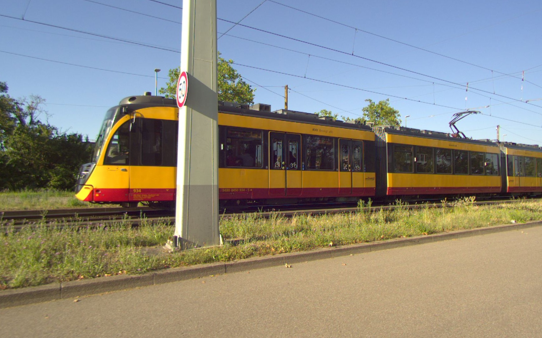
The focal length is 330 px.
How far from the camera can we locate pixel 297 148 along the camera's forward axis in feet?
42.8

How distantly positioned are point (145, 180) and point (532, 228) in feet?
35.8

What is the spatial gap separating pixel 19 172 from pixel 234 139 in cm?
2827

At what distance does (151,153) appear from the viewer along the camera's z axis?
32.3 ft

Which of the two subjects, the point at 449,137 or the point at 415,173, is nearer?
the point at 415,173

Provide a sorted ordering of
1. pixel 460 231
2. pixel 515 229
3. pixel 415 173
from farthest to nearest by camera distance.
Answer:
1. pixel 415 173
2. pixel 515 229
3. pixel 460 231

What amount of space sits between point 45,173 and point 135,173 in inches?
1061

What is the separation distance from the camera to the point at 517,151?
2366 centimetres

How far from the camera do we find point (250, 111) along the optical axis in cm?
1182

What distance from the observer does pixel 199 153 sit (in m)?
5.41

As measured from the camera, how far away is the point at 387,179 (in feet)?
52.4

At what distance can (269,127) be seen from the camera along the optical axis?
12146mm

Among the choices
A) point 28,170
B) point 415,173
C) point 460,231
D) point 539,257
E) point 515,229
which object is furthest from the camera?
point 28,170

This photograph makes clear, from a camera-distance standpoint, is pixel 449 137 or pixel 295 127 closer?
pixel 295 127

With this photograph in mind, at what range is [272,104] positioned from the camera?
12632 millimetres

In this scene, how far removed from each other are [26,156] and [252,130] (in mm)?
28074

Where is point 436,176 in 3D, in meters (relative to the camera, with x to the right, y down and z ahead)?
(8.93, 0.38, 18.07)

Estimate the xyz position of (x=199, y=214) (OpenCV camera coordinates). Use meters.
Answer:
(-1.20, 0.72, 5.39)

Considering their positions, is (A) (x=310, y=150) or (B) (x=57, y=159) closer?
(A) (x=310, y=150)

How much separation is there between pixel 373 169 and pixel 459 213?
5.76 m

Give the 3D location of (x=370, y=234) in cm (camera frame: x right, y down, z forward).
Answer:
(197, 126, 662)

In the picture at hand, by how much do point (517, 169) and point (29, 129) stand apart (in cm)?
3918

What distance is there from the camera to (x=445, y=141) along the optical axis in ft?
61.4
